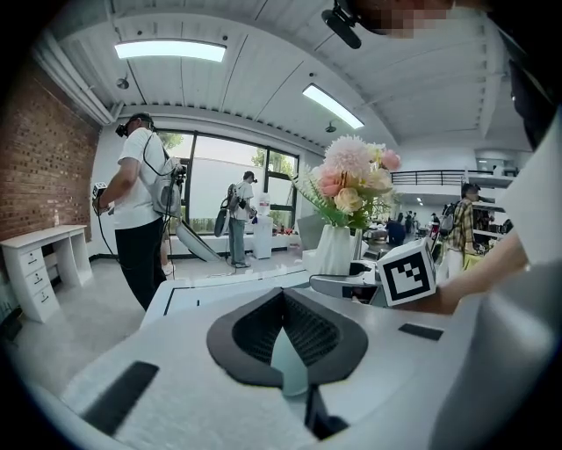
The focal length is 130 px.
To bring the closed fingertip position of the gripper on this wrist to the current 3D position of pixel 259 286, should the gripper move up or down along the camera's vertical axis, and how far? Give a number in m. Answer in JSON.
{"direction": "down", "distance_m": 0.136}

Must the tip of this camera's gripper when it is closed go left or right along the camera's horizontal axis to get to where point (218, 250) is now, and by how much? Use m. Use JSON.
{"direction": "left", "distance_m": 1.222}

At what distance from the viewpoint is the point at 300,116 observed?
2137mm

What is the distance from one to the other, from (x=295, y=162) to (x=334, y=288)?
3716 millimetres

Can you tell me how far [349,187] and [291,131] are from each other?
324.7 centimetres

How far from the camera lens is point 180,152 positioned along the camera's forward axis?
6.794 ft

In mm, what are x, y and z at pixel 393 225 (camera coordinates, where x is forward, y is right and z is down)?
(2791, 2866, 62)

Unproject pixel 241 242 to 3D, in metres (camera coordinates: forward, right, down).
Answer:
(2.058, -0.631, 0.306)

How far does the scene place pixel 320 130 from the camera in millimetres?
2533

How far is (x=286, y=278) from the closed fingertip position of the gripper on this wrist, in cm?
35.5

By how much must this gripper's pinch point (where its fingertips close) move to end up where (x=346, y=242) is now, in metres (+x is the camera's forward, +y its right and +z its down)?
(0.103, 0.104, -0.021)

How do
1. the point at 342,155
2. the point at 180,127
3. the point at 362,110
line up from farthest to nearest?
the point at 180,127, the point at 362,110, the point at 342,155

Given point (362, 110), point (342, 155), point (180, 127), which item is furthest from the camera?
point (180, 127)

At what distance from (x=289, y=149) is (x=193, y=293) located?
3.51 metres

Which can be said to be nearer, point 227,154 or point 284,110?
point 284,110

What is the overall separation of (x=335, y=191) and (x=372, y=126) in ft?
9.99

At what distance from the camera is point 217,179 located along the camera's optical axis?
253.9 cm

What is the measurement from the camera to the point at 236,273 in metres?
1.89

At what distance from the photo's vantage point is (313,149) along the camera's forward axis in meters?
3.20

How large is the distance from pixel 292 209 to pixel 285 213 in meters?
0.22

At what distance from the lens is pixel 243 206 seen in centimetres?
190.1

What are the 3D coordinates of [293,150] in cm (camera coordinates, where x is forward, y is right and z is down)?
(315.5, 31.7, -186.2)

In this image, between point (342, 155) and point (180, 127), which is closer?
point (342, 155)

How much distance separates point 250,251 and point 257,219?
2.600 ft

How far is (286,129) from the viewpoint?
2.64 m

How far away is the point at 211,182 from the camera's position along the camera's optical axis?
248.1 centimetres

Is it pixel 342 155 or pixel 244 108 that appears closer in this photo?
pixel 342 155
